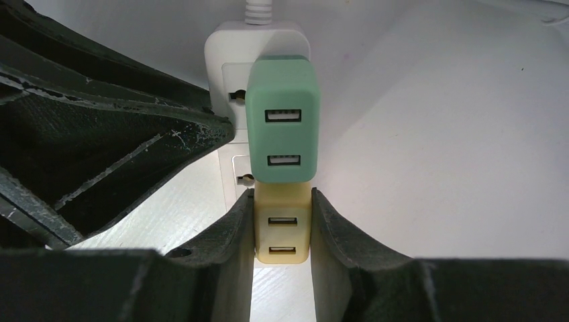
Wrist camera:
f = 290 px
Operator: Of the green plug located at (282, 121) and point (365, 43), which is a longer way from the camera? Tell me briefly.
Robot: Probably point (365, 43).
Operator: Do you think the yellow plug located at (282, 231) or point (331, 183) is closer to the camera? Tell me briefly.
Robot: Should be the yellow plug located at (282, 231).
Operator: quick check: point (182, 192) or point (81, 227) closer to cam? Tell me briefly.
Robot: Going with point (81, 227).
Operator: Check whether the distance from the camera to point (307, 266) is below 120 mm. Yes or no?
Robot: no
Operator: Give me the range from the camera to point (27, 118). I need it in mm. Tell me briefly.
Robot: Point (27, 118) sits about 87 mm away.
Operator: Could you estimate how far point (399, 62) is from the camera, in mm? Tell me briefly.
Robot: About 165 mm from the camera.
